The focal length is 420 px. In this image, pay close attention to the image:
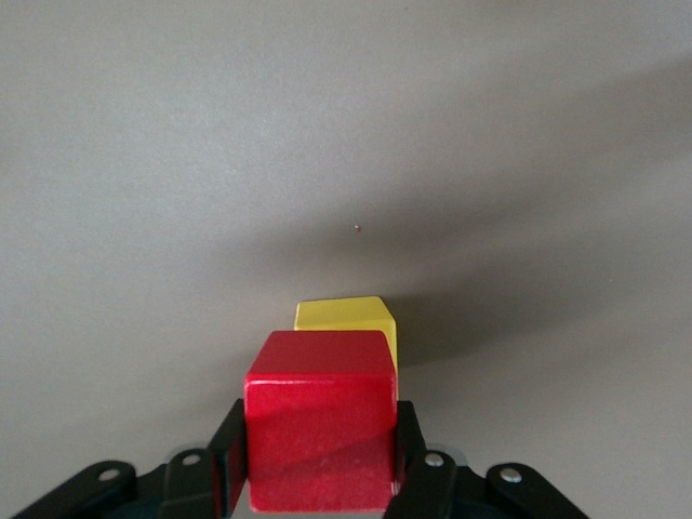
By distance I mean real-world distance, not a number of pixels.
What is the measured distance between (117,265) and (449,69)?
216 mm

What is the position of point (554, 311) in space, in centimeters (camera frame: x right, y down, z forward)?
(12.9, 3.0, 26.3)

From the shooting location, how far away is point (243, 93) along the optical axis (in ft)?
0.74

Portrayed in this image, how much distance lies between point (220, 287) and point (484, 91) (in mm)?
188

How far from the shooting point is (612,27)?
9.25 inches

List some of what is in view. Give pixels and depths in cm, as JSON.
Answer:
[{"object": "yellow block", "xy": [346, 322], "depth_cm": 20.1}, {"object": "red block", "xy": [319, 418], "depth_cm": 13.8}]

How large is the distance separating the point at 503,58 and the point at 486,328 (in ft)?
0.52

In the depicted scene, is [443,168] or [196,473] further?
[443,168]

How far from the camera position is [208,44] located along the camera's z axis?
0.22 m

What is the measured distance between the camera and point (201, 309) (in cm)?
24.4

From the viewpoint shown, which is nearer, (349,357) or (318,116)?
(349,357)

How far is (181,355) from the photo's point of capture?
247mm

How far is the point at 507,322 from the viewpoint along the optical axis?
261mm

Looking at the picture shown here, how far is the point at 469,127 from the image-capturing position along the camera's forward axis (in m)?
0.24

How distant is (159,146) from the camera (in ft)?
0.74

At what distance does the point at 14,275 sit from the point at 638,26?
37.8 centimetres

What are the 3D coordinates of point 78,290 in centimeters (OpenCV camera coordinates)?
(-15.4, 1.5, 23.6)

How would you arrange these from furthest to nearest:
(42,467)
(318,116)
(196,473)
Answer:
(42,467)
(318,116)
(196,473)
